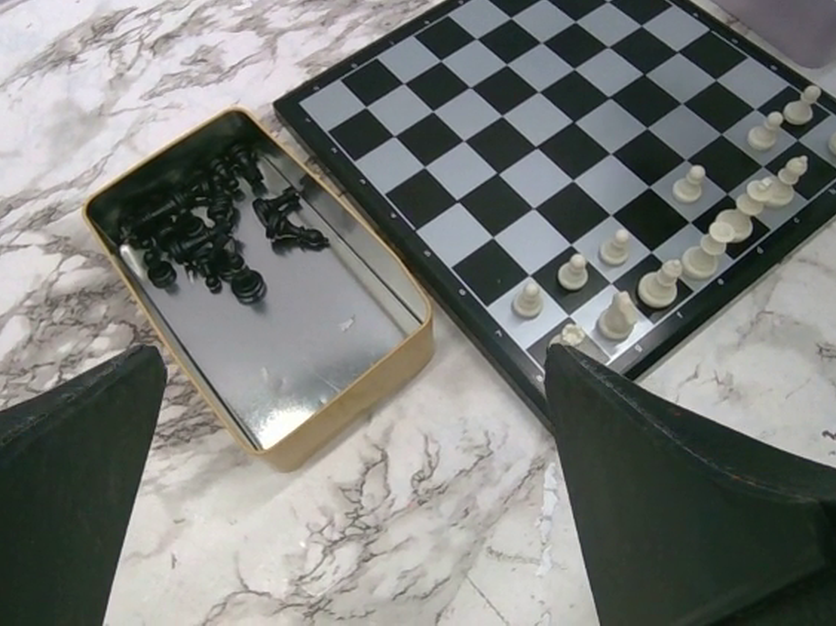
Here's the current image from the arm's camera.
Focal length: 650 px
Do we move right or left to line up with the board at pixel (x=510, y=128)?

Right.

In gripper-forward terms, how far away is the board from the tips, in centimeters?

25.5 centimetres.

